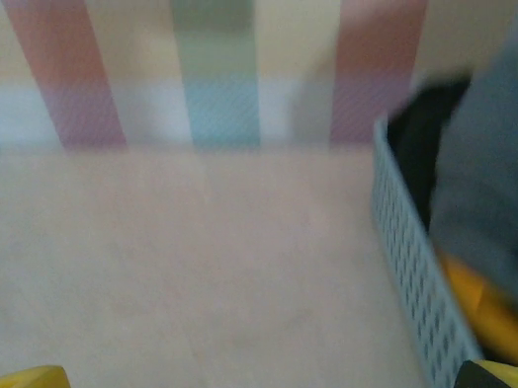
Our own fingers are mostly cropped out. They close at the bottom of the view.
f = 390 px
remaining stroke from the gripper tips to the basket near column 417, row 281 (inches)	5.9
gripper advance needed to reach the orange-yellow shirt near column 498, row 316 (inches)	3.4
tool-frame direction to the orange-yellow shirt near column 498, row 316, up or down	down
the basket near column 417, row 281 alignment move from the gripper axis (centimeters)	10.5 to the right and 6.7 down
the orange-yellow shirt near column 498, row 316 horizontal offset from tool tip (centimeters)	11.7 to the right
